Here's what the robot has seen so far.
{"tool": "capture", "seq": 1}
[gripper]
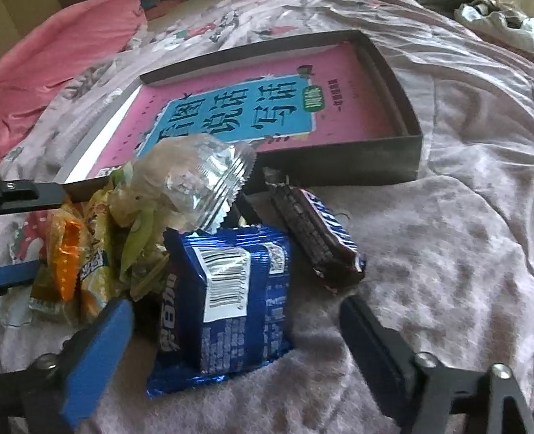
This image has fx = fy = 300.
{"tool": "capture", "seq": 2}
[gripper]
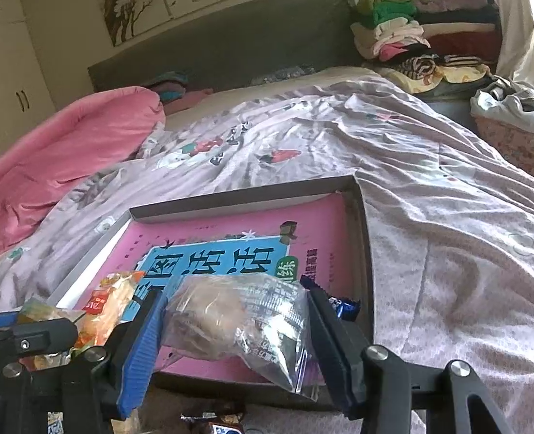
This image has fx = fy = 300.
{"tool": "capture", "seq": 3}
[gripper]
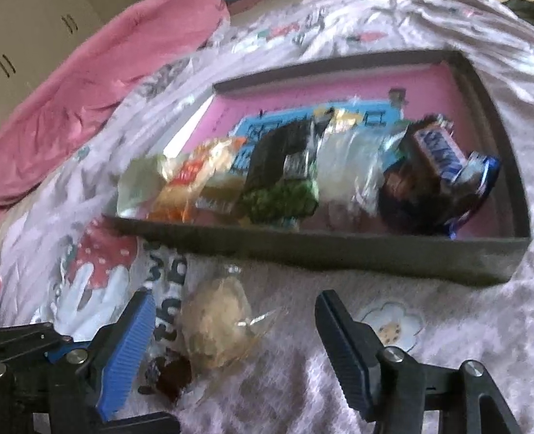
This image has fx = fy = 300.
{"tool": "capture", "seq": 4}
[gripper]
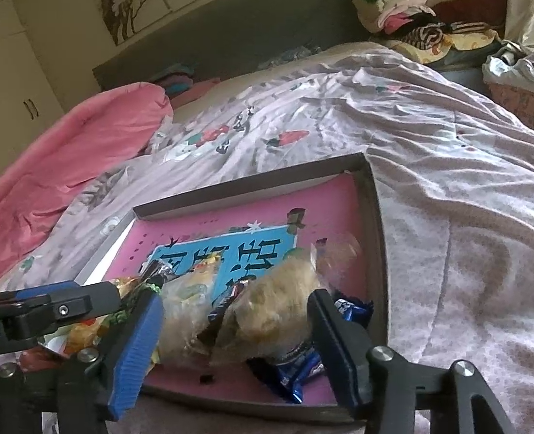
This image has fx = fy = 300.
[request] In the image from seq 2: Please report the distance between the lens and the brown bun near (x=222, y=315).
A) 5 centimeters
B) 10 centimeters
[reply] B) 10 centimeters
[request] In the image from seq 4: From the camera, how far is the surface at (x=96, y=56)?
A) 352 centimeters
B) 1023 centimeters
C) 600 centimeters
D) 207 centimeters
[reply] D) 207 centimeters
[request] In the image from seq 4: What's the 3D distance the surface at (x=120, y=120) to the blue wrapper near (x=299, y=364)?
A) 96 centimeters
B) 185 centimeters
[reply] A) 96 centimeters
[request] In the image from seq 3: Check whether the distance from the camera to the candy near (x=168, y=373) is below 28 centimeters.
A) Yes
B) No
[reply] A) Yes
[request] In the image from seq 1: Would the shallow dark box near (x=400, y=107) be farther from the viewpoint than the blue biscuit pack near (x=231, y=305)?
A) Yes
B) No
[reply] A) Yes
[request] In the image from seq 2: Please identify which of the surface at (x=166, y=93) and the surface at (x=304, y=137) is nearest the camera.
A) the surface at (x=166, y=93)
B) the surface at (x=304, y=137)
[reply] B) the surface at (x=304, y=137)
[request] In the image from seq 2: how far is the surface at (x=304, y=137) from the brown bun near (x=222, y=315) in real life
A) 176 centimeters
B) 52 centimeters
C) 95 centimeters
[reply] B) 52 centimeters
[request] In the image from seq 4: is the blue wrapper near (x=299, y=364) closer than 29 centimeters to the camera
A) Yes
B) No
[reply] A) Yes
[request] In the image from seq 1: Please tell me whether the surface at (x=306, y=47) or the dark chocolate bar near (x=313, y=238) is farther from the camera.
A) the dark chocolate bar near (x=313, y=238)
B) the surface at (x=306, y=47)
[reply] B) the surface at (x=306, y=47)
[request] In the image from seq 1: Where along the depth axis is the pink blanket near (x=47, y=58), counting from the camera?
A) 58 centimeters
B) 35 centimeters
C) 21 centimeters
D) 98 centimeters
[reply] A) 58 centimeters
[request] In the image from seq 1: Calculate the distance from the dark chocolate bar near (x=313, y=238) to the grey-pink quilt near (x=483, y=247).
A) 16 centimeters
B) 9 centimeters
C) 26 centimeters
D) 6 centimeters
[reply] B) 9 centimeters
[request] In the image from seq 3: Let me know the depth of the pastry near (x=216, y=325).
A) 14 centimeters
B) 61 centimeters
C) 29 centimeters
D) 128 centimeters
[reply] A) 14 centimeters
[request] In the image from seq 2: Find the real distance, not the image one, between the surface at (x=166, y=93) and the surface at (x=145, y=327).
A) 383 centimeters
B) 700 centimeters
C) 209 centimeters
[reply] C) 209 centimeters
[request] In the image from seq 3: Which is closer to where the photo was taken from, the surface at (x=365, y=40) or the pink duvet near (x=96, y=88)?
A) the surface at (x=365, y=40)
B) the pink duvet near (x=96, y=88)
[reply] A) the surface at (x=365, y=40)
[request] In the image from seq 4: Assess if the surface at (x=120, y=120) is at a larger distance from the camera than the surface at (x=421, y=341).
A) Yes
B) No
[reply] A) Yes
